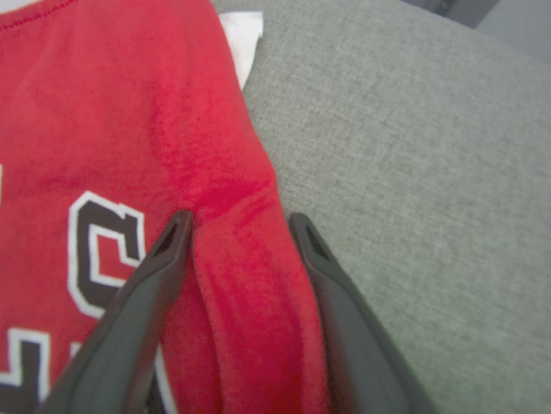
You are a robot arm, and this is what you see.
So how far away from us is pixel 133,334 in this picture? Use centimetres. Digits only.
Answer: 6.0
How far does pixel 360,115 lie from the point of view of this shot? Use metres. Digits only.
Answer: 0.122
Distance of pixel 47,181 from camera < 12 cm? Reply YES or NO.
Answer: YES.
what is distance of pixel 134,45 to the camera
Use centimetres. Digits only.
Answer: 10.8
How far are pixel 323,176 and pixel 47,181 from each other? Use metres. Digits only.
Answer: 0.095
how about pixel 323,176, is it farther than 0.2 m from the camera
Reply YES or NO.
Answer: NO.
